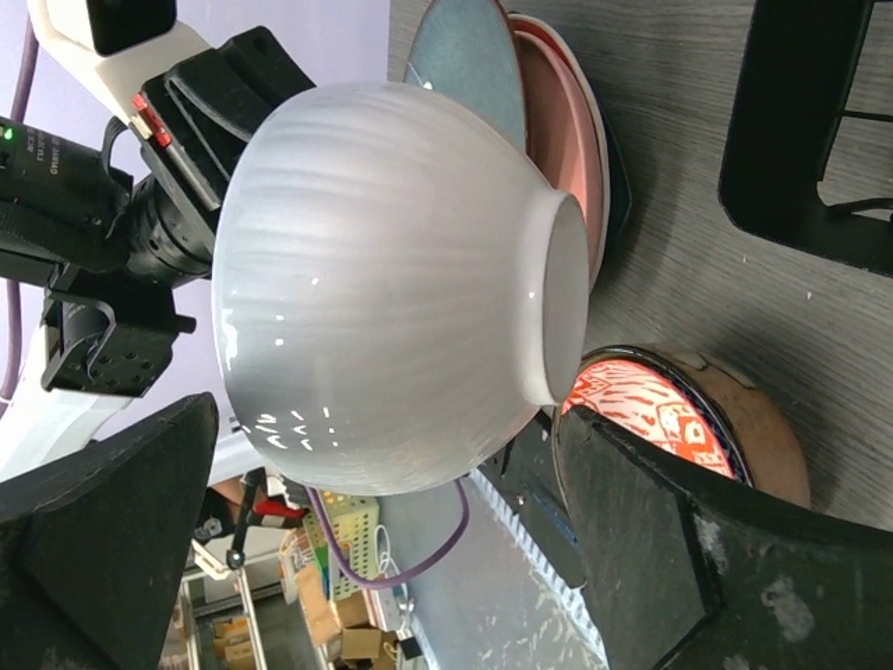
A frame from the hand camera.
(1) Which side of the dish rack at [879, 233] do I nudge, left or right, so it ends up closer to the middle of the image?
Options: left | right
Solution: right
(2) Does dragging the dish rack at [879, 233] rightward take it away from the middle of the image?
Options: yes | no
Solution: yes
